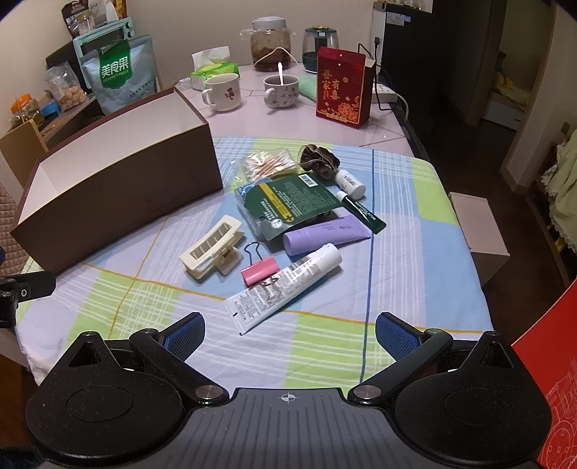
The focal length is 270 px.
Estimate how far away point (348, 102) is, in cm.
48.6
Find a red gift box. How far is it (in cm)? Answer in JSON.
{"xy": [345, 74], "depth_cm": 43.9}
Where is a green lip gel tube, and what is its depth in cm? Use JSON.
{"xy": [359, 210], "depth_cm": 36.3}
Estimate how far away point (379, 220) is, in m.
0.358
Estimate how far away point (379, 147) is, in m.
0.483
